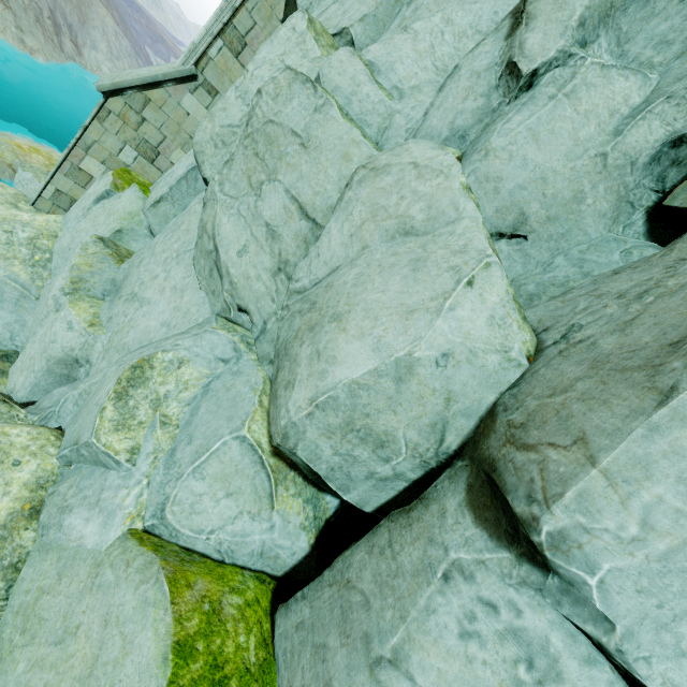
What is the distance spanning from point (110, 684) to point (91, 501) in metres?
1.33

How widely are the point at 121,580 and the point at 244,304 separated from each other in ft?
8.83

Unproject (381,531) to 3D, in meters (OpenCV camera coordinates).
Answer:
(0.23, 1.14, 2.07)

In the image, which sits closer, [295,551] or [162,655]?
[162,655]

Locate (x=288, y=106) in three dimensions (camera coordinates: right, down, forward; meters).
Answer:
(-0.54, -2.33, 3.38)

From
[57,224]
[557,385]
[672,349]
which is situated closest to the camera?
[672,349]

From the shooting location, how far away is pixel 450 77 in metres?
2.61

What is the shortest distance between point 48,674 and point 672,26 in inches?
226

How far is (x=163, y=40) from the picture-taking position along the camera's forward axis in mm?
46562

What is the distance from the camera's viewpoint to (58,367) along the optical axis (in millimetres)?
5238

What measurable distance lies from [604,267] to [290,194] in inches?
111

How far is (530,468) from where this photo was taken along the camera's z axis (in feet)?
4.50

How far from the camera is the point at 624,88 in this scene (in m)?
2.09

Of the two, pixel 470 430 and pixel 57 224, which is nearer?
pixel 470 430

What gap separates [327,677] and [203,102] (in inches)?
413

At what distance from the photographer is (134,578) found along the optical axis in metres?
2.52

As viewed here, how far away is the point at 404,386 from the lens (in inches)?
73.0

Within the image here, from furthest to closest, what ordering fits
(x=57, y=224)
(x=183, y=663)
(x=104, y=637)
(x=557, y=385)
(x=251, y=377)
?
(x=57, y=224) → (x=251, y=377) → (x=104, y=637) → (x=183, y=663) → (x=557, y=385)

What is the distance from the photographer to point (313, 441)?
2029mm

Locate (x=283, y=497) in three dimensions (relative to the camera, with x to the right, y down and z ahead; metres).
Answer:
(-0.50, 1.30, 2.89)

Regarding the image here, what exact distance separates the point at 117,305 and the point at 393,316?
509cm

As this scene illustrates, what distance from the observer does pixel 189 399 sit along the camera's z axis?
3521mm

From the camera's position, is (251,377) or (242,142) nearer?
(251,377)
